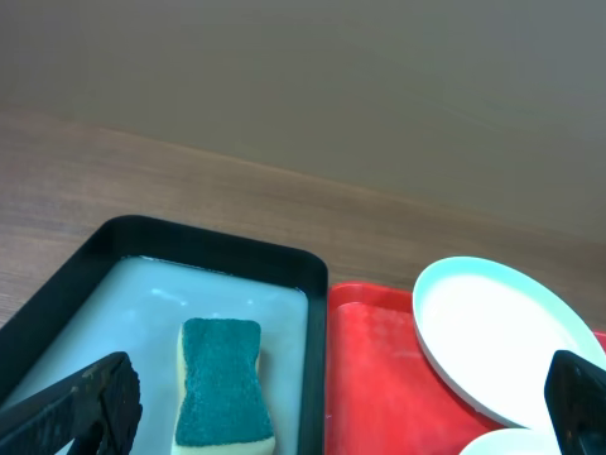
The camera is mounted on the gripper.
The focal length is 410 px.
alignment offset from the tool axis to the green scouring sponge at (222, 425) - 6.6 cm left / 12.4 cm down
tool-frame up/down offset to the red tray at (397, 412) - 17.8 cm down
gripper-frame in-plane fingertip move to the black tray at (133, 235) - 18.1 cm left / 8.8 cm down
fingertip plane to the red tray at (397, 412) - 13.7 cm
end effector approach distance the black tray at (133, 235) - 24.2 cm
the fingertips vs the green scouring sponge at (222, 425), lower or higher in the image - higher
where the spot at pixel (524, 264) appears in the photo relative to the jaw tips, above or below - above
